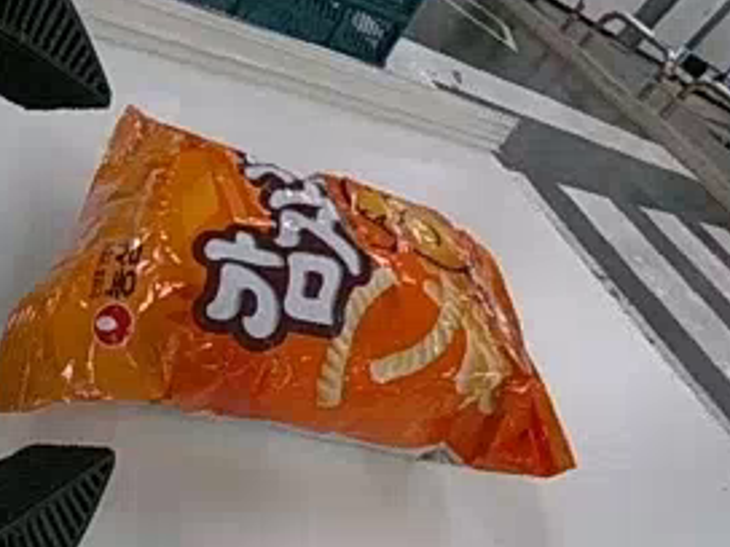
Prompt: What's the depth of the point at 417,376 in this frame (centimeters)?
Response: 23.1 centimeters.

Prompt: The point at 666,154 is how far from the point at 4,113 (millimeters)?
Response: 6638 millimeters.

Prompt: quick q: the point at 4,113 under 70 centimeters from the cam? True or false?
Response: True.

